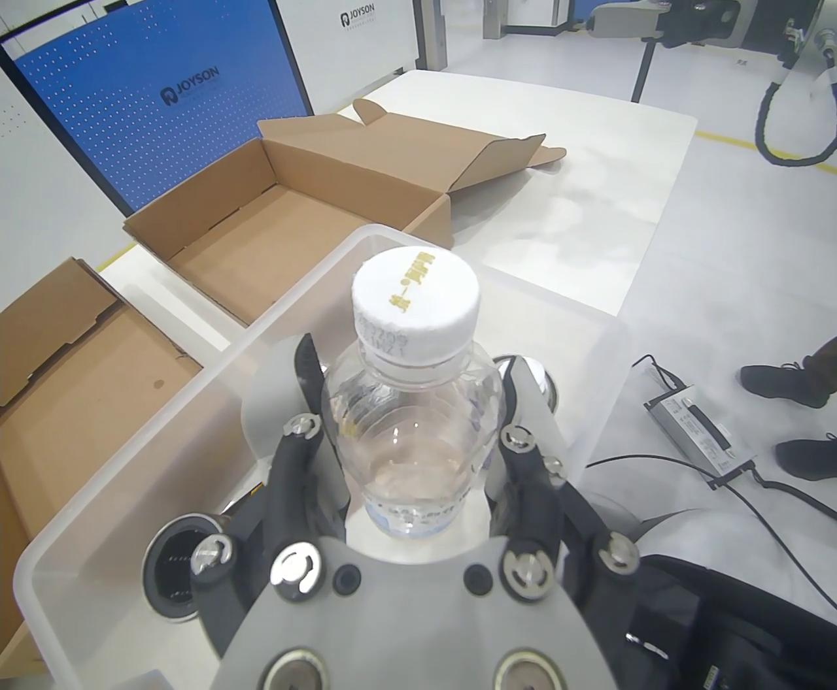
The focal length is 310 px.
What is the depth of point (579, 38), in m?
3.127
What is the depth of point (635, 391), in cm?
98.3
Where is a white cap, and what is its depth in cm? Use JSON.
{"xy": [416, 308], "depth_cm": 7.6}
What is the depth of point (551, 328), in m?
0.202
